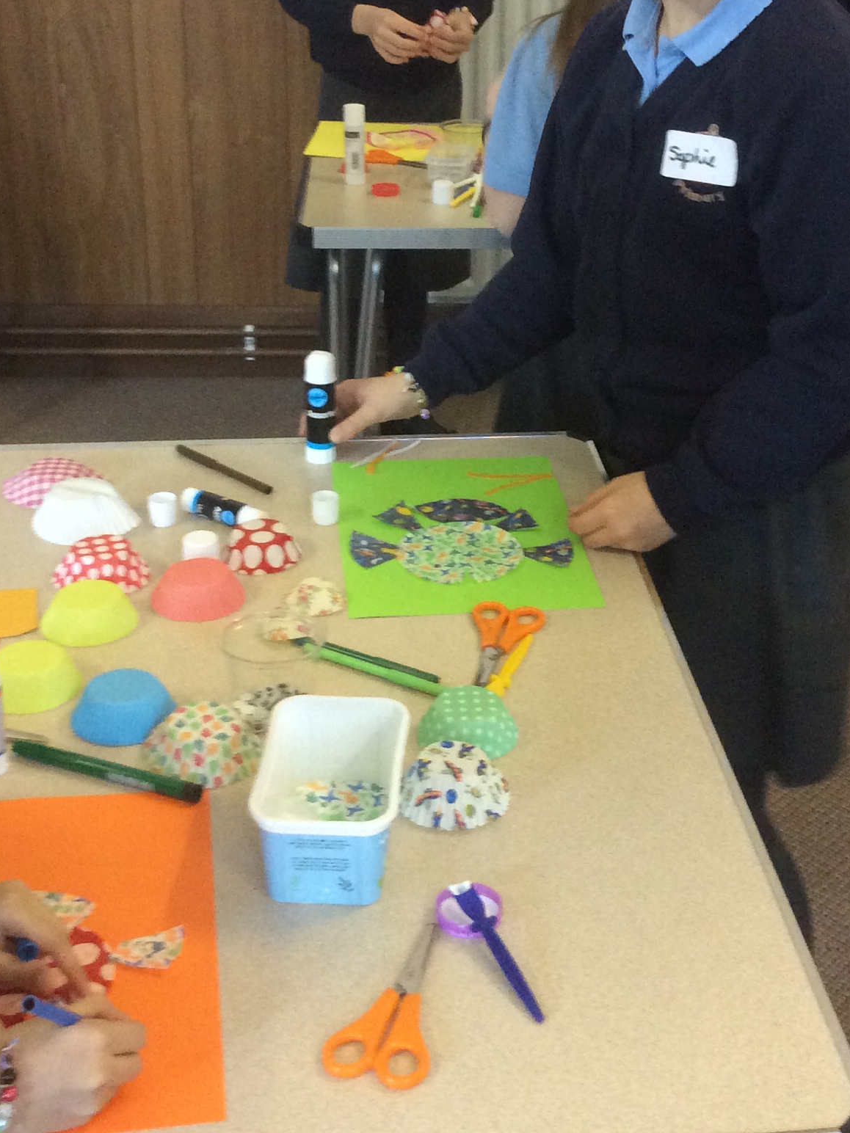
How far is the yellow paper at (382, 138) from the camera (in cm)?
260.2
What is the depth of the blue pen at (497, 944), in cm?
77.4
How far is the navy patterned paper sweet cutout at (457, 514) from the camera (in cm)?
125.0
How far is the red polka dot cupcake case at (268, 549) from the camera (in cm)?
115.5
